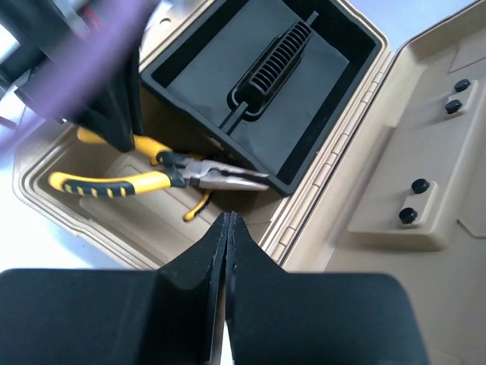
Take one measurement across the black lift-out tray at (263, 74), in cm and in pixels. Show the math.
Actual span ≈ 19.9 cm
Opposite edges: (202, 14), (335, 119)
Span in pixels = √((335 − 202)² + (119 − 14)²) = 169 px
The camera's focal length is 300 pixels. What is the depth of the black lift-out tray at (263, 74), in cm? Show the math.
Depth = focal length × actual span ÷ span in pixels = 300 × 19.9 ÷ 169 = 35.3 cm
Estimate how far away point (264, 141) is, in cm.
38.2
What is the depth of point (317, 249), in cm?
30.5
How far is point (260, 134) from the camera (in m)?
0.382
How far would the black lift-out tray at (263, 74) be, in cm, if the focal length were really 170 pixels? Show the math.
Depth = focal length × actual span ÷ span in pixels = 170 × 19.9 ÷ 169 = 20.0 cm
